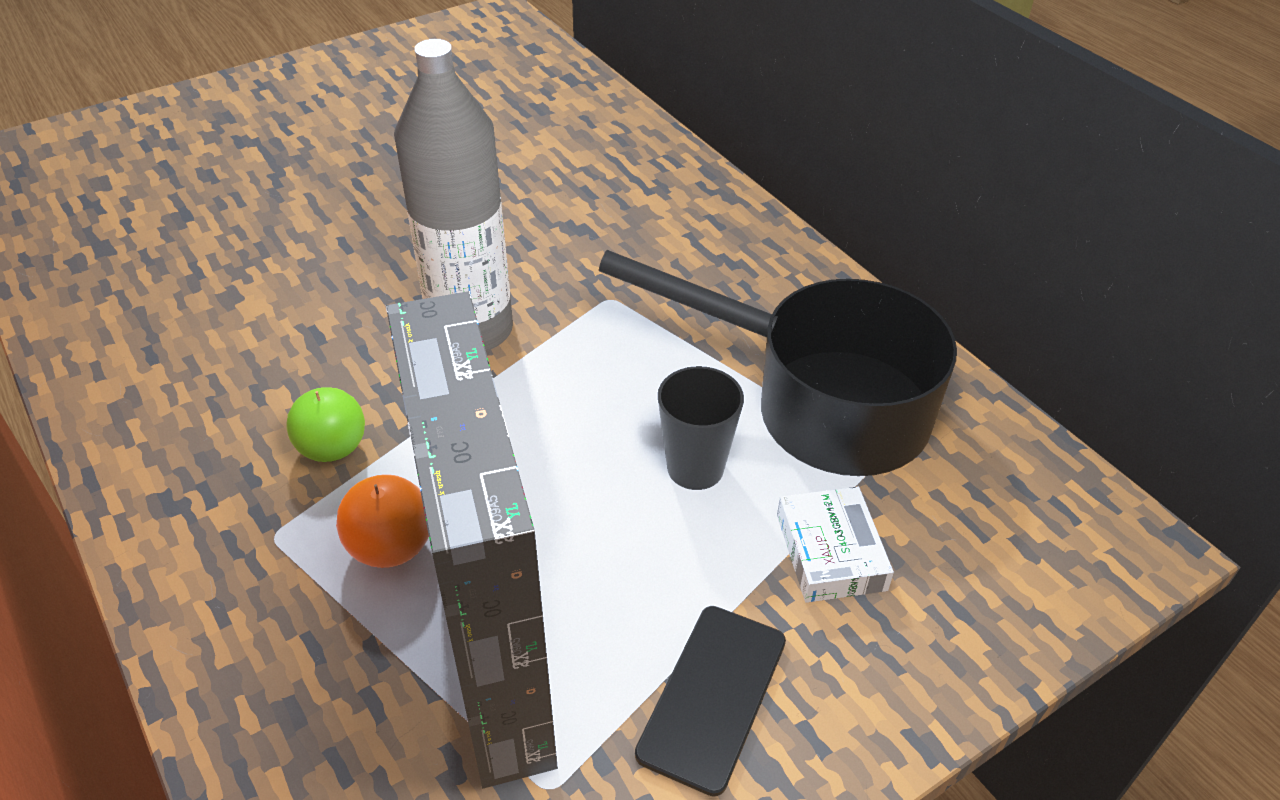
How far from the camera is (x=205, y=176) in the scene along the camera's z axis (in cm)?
131.2

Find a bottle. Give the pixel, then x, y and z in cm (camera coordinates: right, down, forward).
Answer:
(454, 192), at (-16.4, -18.4, 95.8)

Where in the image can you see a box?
(477, 534)

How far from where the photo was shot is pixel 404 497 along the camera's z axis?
0.880m

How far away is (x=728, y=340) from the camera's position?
1.116 metres

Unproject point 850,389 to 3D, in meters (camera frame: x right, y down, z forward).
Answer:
(0.207, -0.010, 1.061)

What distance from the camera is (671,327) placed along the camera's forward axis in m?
1.129

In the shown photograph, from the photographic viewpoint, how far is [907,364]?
3.498 feet

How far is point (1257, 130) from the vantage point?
9.588 ft

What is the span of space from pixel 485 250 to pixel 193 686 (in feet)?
1.482

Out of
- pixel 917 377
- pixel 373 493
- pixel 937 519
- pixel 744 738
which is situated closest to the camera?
pixel 744 738

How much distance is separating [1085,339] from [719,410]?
42.1 cm

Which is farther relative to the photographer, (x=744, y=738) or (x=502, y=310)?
(x=502, y=310)

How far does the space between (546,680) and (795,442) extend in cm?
38.2

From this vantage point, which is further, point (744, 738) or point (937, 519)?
point (937, 519)

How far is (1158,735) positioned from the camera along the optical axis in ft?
4.126

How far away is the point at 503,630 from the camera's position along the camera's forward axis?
25.36 inches

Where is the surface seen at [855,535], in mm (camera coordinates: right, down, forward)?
(181, 114, 906)

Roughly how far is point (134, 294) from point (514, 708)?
2.340ft
